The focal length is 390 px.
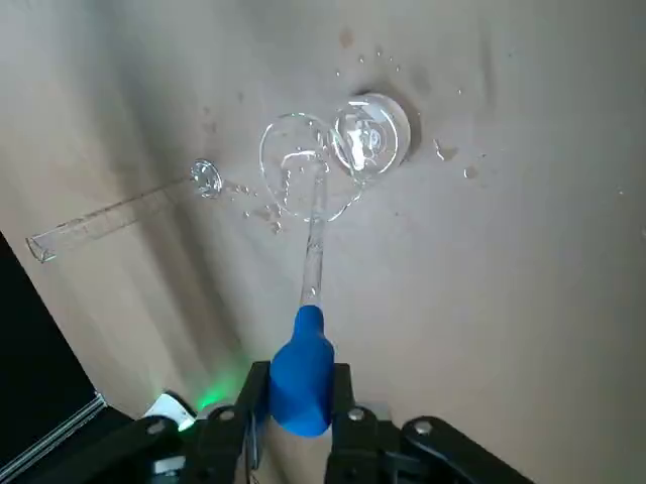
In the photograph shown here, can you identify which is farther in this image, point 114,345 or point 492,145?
point 114,345

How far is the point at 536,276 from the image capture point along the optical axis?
0.37 m

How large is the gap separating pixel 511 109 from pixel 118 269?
33.75 inches

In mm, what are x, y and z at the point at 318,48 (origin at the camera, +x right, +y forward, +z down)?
(-6, 389, -195)

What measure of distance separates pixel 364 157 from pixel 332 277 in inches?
6.98

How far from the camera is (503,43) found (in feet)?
0.99

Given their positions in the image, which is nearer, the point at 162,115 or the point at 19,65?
the point at 162,115

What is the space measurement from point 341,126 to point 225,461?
369 millimetres

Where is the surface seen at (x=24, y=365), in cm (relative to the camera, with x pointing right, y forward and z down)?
(-101.9, 131.9, 41.5)

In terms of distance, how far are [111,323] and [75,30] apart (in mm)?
745

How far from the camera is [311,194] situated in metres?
0.47

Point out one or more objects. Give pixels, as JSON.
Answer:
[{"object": "short clear beaker", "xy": [304, 169]}, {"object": "pipette", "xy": [311, 257]}]

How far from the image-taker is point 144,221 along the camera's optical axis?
0.72 m

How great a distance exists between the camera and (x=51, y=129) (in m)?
0.77

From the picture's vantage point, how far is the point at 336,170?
1.439 feet

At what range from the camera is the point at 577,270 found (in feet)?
1.13

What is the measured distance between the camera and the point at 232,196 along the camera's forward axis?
1.828 feet

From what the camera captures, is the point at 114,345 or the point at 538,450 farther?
the point at 114,345
